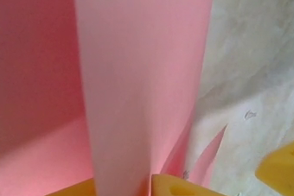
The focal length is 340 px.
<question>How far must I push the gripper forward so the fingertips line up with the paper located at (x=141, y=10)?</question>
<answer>Around 34 mm to go.</answer>
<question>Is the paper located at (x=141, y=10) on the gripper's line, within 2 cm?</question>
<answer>Nope.</answer>
